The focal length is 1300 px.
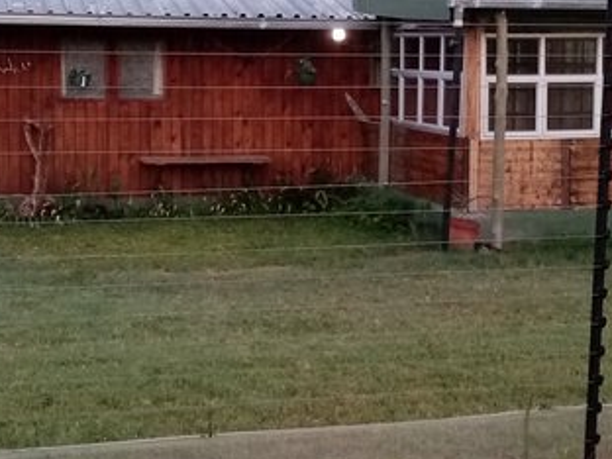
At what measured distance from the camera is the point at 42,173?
1565 cm

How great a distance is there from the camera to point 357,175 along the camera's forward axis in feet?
55.1

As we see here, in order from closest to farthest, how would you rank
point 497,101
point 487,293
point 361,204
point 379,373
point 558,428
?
point 558,428
point 379,373
point 487,293
point 497,101
point 361,204

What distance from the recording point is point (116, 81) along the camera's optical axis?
1601cm

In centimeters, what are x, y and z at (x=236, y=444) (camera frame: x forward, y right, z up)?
(535, -28, -87)

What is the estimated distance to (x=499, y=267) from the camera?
11.9 m

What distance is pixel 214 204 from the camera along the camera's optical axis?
15.8m

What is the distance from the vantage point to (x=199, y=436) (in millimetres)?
5707

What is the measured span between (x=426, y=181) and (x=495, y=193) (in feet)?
5.83

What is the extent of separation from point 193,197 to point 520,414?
10.6 meters

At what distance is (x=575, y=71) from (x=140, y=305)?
641 cm

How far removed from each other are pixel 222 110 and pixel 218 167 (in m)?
0.74

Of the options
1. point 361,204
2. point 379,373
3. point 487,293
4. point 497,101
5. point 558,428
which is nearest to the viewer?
point 558,428

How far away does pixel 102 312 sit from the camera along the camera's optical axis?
947 centimetres

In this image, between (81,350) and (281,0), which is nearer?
(81,350)

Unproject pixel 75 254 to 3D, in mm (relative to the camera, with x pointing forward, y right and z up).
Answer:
(12529, -2195, -227)

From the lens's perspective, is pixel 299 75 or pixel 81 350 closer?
pixel 81 350

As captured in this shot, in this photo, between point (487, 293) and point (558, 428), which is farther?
point (487, 293)

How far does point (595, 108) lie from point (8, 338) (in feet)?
25.7

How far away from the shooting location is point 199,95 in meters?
16.3

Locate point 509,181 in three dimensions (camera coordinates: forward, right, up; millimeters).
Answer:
(13900, 2184, 519)

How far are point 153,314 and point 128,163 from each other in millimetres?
6983

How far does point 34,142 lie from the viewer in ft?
51.4
